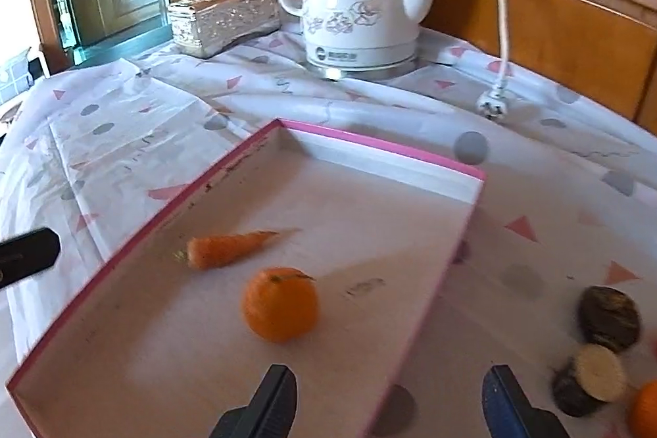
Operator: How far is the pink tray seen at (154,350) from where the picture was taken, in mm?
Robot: 206mm
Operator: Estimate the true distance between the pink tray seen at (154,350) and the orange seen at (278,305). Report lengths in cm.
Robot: 8.9cm
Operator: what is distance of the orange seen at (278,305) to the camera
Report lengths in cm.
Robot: 19.7cm
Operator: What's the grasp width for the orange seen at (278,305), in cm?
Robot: 4.1cm
